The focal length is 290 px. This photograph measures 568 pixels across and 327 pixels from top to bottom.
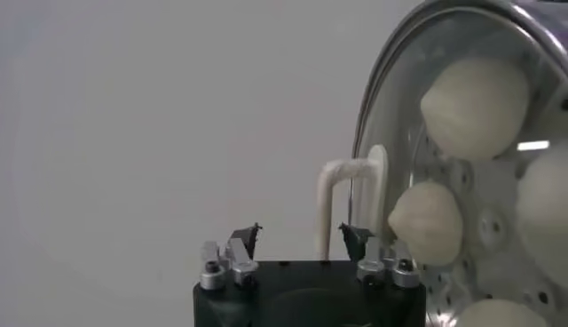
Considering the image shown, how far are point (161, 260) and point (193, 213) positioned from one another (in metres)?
0.086

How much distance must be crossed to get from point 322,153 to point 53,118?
1.408ft

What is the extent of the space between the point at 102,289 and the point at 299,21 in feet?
1.774

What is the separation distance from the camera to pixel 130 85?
0.466 m

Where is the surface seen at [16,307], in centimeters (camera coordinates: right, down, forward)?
(-39.2, 20.8, 42.3)

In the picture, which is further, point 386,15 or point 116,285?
point 386,15

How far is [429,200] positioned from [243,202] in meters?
0.294

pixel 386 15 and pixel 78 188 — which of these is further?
pixel 386 15

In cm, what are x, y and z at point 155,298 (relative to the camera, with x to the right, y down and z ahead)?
(-20.3, 20.8, 45.3)

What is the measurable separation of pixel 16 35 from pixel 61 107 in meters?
0.141

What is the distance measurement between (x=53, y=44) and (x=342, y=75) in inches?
18.61

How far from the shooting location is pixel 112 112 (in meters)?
0.460

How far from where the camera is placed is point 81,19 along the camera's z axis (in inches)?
18.25

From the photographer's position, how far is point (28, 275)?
1.403 feet

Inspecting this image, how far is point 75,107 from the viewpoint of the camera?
452 millimetres

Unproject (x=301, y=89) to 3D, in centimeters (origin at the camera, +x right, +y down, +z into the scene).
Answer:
(2.7, -13.0, 50.5)

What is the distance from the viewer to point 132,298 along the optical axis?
44.8 centimetres

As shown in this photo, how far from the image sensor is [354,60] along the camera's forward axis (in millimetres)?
517

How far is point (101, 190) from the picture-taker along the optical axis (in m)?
0.450

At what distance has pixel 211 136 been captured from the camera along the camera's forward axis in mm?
483
